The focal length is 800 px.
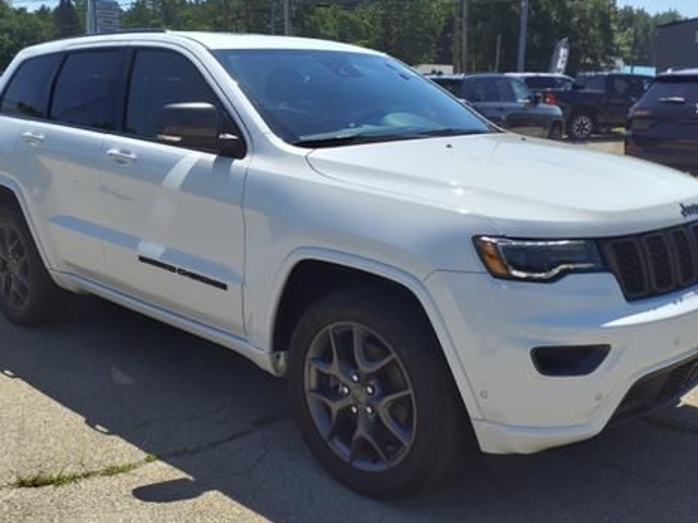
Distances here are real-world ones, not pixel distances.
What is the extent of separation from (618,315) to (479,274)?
1.57 ft

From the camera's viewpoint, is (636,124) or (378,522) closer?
(378,522)

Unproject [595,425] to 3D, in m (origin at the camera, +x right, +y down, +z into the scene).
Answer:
(0.84, 0.56, 2.73)

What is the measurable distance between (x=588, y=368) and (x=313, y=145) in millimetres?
1498

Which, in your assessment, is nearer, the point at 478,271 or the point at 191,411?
the point at 478,271

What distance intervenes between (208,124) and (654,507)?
2.38m

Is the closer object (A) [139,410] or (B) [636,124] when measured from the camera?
(A) [139,410]

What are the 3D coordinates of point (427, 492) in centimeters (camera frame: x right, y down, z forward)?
(30, 89, 310)

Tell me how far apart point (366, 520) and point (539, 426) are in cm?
79

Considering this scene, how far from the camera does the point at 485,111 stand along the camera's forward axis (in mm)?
16935

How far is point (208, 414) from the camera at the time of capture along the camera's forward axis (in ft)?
13.2

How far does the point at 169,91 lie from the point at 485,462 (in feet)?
7.76

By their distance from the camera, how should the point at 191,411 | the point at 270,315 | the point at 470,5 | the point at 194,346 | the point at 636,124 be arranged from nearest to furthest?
the point at 270,315 < the point at 191,411 < the point at 194,346 < the point at 636,124 < the point at 470,5

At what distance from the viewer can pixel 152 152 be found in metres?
3.92

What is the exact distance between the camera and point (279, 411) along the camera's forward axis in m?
4.05

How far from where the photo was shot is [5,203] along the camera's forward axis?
17.2 ft

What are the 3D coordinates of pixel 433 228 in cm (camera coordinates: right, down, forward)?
(29, -11, 277)

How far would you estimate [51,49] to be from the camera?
5.00 m

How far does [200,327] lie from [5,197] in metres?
2.23

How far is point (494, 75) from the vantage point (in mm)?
17789

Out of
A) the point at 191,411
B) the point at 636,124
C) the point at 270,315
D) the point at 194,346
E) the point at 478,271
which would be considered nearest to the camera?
the point at 478,271

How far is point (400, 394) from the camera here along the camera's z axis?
3.00 metres

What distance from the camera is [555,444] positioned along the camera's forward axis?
2.77 meters
